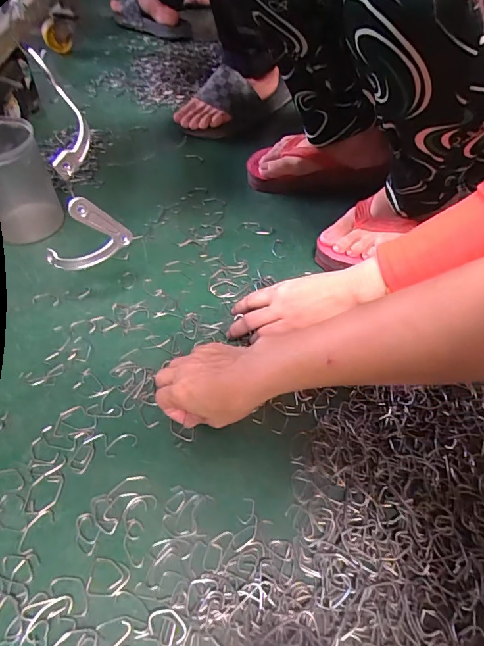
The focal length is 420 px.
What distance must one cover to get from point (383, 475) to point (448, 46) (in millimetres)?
338

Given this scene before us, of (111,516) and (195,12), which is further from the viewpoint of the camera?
(195,12)

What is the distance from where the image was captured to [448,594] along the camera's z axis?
0.324 meters

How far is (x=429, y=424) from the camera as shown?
40.5cm

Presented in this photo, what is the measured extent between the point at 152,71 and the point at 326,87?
1.783ft

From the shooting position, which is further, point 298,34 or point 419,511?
point 298,34

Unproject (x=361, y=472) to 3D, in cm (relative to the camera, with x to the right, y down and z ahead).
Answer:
(10.9, 13.6, 38.0)

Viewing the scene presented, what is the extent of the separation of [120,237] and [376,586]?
1.283 ft

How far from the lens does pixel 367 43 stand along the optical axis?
0.320 m

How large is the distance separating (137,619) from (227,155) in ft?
2.203

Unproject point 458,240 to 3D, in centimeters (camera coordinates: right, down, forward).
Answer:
(18.5, -7.0, 35.6)

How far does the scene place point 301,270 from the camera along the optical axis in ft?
1.822

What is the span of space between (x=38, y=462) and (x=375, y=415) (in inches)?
12.96

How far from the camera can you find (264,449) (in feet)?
1.324

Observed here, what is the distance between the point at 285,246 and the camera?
0.584 m

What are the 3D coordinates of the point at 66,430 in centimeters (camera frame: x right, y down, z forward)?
(-17.2, 10.6, 40.9)

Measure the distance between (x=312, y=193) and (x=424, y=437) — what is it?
41.9 cm

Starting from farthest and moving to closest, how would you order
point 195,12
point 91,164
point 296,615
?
point 195,12, point 91,164, point 296,615

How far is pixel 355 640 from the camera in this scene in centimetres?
30.7

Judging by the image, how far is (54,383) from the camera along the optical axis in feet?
1.459

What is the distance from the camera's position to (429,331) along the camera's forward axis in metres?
0.265

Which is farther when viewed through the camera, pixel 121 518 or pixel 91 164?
pixel 91 164

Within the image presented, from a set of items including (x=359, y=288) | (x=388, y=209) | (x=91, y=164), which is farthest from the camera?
(x=91, y=164)
